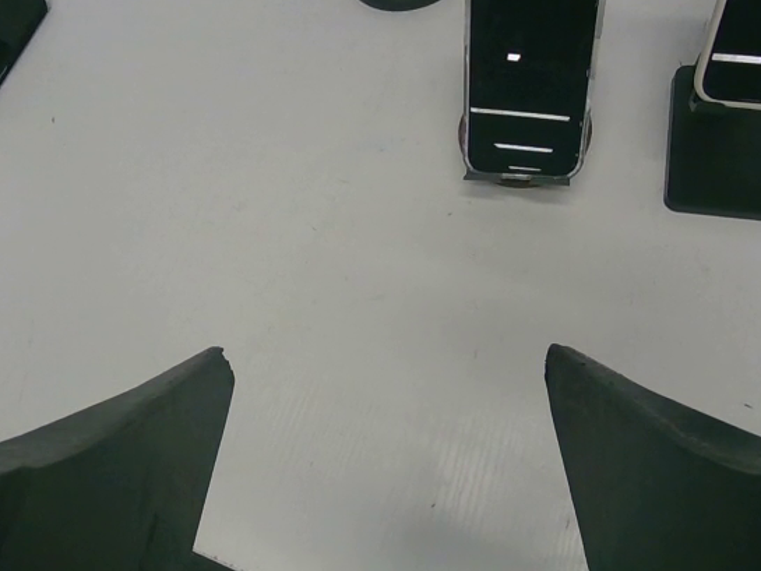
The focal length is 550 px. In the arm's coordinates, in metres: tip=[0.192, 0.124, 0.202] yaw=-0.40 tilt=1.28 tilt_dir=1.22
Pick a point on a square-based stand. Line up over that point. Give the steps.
Square-based stand: at (728, 165)
Where the gripper would land: (451, 445)
Gap right in the picture ~ 0.189 m
Gap up in the picture ~ 0.170 m
Picture right, in the arm's axes = (cos(yaw), sin(yaw)) = (cos(-0.40), sin(-0.40)) = (0.921, -0.389)
Picture up, in the arm's axes = (-sin(yaw), cos(yaw)) = (0.389, 0.921)
Move = gap right * picture right + gap up * picture up = 0.189 * (0.921, -0.389) + 0.170 * (0.389, 0.921) = (0.240, 0.083) m
Goal = tip + move = (0.192, 0.124) + (0.240, 0.083) = (0.432, 0.207) m
Length of the move = sqrt(0.240**2 + 0.083**2) = 0.254 m
Lined up already (within 0.02 m)? 0.254 >= 0.02, so no
